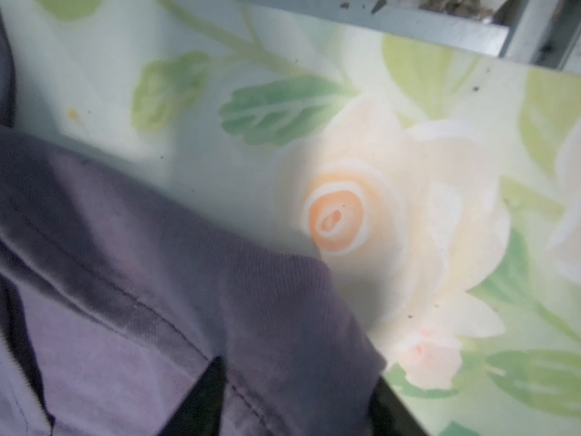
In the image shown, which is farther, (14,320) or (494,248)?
(14,320)

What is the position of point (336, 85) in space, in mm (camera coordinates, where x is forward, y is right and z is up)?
(88, 16, 43)

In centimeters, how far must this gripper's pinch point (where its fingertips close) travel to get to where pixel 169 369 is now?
6.1

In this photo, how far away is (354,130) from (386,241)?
4.1 cm

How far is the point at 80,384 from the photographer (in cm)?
13.2

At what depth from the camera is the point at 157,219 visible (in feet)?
0.337

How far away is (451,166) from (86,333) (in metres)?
0.180

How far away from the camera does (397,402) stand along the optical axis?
0.218 feet

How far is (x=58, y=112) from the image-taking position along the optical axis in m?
0.115

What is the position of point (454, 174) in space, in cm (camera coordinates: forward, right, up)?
(8.6, 5.6, 1.4)

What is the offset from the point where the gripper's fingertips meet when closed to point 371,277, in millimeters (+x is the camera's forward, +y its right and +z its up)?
(6, 36, 31)

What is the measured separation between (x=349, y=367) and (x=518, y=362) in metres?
0.069

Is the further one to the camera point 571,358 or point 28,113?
point 28,113

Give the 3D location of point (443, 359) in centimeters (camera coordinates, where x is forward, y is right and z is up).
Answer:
(9.9, 6.2, -5.4)

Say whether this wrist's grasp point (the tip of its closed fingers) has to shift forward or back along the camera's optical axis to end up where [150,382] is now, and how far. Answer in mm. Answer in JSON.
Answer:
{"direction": "forward", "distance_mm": 28}

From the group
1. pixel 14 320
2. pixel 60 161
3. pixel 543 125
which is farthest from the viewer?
pixel 14 320

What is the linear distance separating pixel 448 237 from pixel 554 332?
0.160ft

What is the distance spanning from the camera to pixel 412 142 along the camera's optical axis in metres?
0.087

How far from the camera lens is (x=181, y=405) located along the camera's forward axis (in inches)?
2.57

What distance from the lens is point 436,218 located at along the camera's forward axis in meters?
0.090

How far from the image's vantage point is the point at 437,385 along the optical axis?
0.102 m

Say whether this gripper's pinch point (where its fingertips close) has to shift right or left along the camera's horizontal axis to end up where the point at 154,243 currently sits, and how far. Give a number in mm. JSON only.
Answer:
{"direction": "left", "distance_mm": 54}

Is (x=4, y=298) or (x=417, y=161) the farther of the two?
(x=4, y=298)

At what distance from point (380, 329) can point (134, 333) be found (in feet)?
0.355

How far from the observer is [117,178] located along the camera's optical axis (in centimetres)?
10.8

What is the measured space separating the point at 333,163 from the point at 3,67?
0.513 ft

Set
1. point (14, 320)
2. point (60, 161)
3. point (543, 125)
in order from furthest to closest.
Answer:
point (14, 320) → point (60, 161) → point (543, 125)
